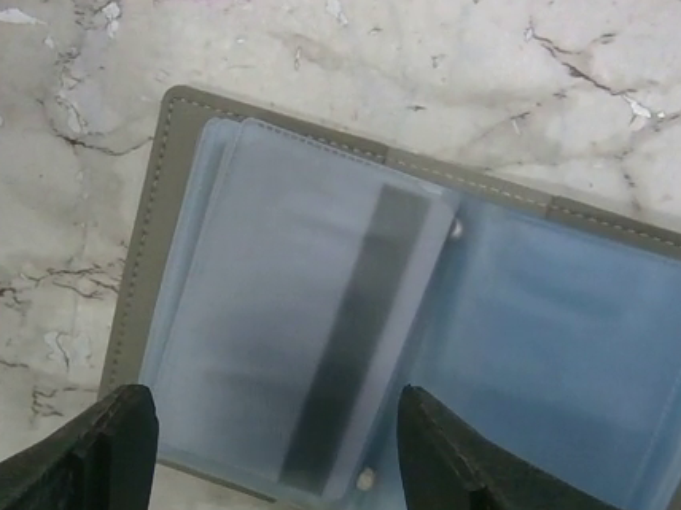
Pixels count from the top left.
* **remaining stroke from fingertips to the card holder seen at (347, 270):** 4.2cm
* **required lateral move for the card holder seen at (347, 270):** right
